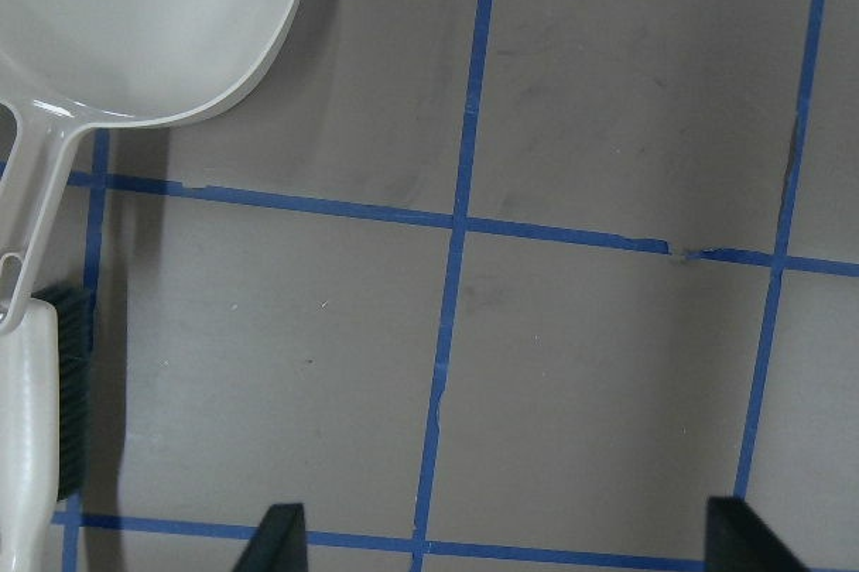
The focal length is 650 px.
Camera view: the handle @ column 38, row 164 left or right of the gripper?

Relative to the end effector, the handle @ column 38, row 164 falls on the left.

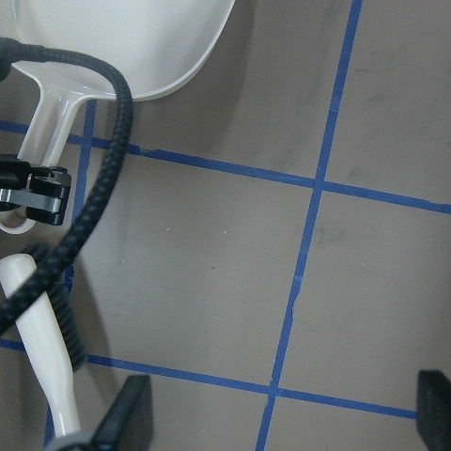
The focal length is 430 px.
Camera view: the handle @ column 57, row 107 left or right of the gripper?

Relative to the end effector, the handle @ column 57, row 107 falls on the left.

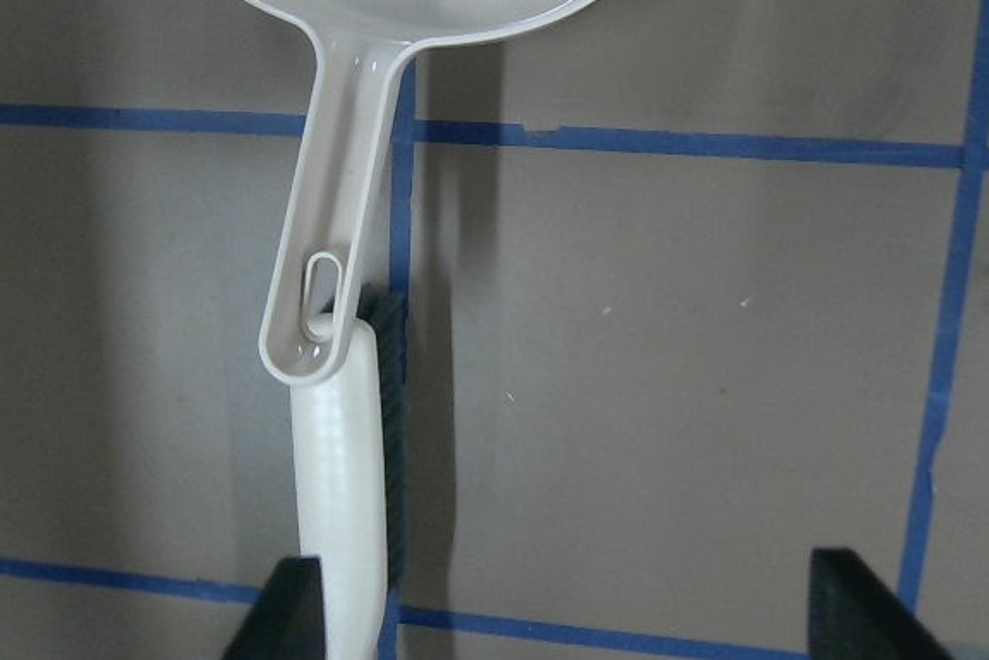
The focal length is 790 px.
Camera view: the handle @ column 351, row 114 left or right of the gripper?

Relative to the end effector, the handle @ column 351, row 114 falls on the left.

